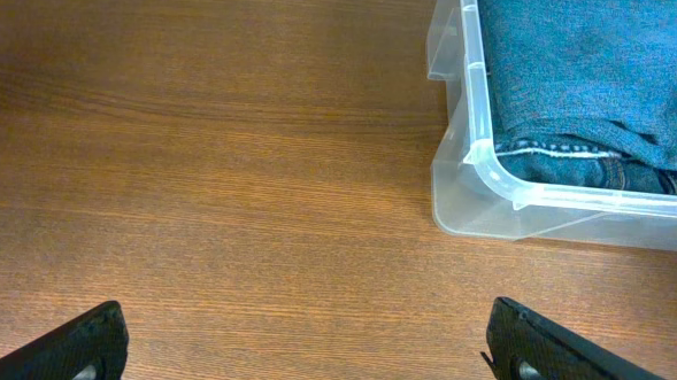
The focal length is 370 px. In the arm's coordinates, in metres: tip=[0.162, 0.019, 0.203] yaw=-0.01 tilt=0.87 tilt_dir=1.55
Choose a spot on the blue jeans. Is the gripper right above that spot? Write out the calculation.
Blue jeans: at (581, 33)
Where the gripper would land: (303, 341)
Gap right in the picture ≈ 0.189 m
Gap up in the picture ≈ 0.195 m
Picture right, in the arm's axes = (cos(yaw), sin(yaw)) = (cos(-0.01), sin(-0.01)) = (1.000, -0.010)
Picture up, in the arm's axes = (-sin(yaw), cos(yaw)) = (0.010, 1.000)
Move = gap right × picture right + gap up × picture up = 0.189 × (1.000, -0.010) + 0.195 × (0.010, 1.000) = (0.191, 0.193) m
Target = tip + move = (0.162, 0.019) + (0.191, 0.193) = (0.353, 0.212) m
Distance to move = √(0.191² + 0.193²) = 0.272 m
Lined up (within 0.02 m)? 0.272 ≥ 0.02, so no
